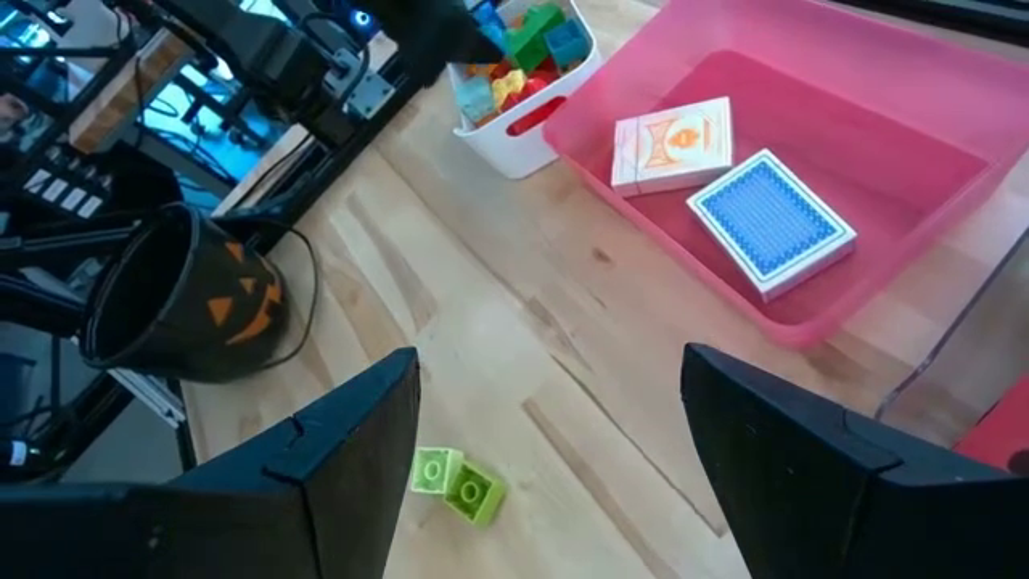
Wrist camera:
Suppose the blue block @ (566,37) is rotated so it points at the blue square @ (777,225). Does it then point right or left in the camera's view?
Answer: right
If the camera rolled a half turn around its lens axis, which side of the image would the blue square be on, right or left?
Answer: left
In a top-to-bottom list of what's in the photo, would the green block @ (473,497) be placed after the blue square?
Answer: yes
